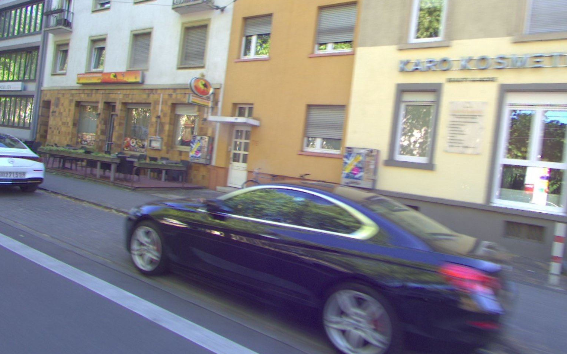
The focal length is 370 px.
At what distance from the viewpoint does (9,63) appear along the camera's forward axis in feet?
91.2

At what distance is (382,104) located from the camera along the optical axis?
9.71 metres

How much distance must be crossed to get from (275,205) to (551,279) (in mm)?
4771

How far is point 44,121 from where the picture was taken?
73.5 ft

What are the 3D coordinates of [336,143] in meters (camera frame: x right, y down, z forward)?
(1.71, -1.03, 11.63)

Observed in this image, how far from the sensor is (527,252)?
7.68 metres

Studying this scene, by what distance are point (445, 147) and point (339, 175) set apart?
3.37 metres

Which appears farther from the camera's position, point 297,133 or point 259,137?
point 259,137

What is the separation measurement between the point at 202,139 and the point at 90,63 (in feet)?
32.9

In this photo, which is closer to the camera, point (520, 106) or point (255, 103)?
point (520, 106)

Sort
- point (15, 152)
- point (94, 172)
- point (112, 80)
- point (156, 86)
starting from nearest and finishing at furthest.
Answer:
point (15, 152)
point (94, 172)
point (156, 86)
point (112, 80)

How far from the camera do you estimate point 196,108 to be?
544 inches

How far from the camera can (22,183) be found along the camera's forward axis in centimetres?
934

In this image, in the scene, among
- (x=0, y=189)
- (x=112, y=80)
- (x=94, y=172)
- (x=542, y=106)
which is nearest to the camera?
(x=542, y=106)

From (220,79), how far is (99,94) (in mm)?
8131

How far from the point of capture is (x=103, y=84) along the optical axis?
18.6 meters

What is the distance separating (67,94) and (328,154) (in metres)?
16.2

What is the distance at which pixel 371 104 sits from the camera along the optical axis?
9883mm

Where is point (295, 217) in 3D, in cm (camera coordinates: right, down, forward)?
(13, 39, 368)

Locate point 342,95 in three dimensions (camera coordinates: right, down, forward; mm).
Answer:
(1835, -2432, 11248)

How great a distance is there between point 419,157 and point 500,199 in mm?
2094

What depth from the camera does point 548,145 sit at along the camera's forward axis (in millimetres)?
11065

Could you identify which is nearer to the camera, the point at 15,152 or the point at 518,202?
the point at 518,202
